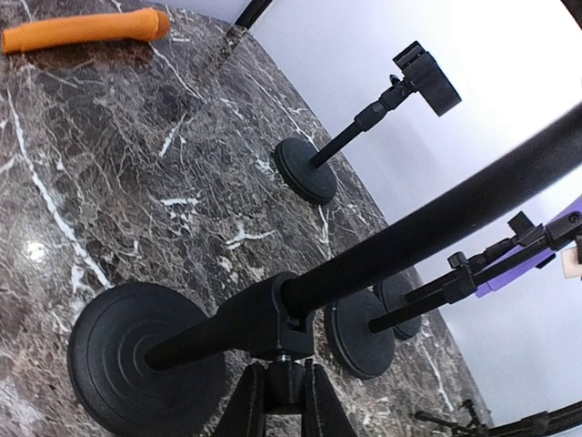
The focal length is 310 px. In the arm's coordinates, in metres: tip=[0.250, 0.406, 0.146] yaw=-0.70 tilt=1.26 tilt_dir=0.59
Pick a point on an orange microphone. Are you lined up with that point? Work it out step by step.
Orange microphone: at (146, 25)
Spot straight below the gripper: (163, 398)
Offset right in the picture ≈ -0.151 m
Offset up in the picture ≈ 0.386 m
Picture right, in the arm's axes = (cos(yaw), sin(yaw)) = (cos(-0.70), sin(-0.70)) = (0.765, -0.644)
Picture up, in the arm's axes = (-sin(yaw), cos(yaw)) = (0.644, 0.765)
Move = offset right × picture right + offset up × picture up = -0.151 × (0.765, -0.644) + 0.386 × (0.644, 0.765) = (0.133, 0.393) m
Target = tip + move = (0.250, 0.406) + (0.133, 0.393) = (0.383, 0.799) m
Length of the move = √(0.133² + 0.393²) = 0.415 m
Lined up (within 0.02 m)? 0.415 ≥ 0.02, so no
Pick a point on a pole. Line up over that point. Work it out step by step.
Pole: at (548, 155)
Spot straight below the gripper: (163, 398)
Offset right in the picture ≈ -0.011 m (measured parallel to the ground, though from here the point appears right of the landing spot)
Offset up in the picture ≈ 0.017 m
Picture right, in the arm's axes = (cos(yaw), sin(yaw)) = (cos(-0.70), sin(-0.70)) = (0.765, -0.644)
Picture up, in the arm's axes = (-sin(yaw), cos(yaw)) = (0.644, 0.765)
Move = offset right × picture right + offset up × picture up = -0.011 × (0.765, -0.644) + 0.017 × (0.644, 0.765) = (0.003, 0.020) m
Target = tip + move = (0.250, 0.406) + (0.003, 0.020) = (0.253, 0.426) m
Length of the move = √(0.003² + 0.020²) = 0.02022 m
Already lined up (within 0.02 m)? 0.02022 ≥ 0.02, so no
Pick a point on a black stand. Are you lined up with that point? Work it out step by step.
Black stand: at (304, 168)
Spot straight below the gripper: (163, 398)
Offset right in the picture ≈ 0.127 m
Offset up in the picture ≈ 0.299 m
Picture right, in the arm's axes = (cos(yaw), sin(yaw)) = (cos(-0.70), sin(-0.70)) = (0.765, -0.644)
Picture up, in the arm's axes = (-sin(yaw), cos(yaw)) = (0.644, 0.765)
Move = offset right × picture right + offset up × picture up = 0.127 × (0.765, -0.644) + 0.299 × (0.644, 0.765) = (0.290, 0.147) m
Target = tip + move = (0.250, 0.406) + (0.290, 0.147) = (0.540, 0.553) m
Length of the move = √(0.290² + 0.147²) = 0.325 m
Lined up (within 0.02 m)? 0.325 ≥ 0.02, so no
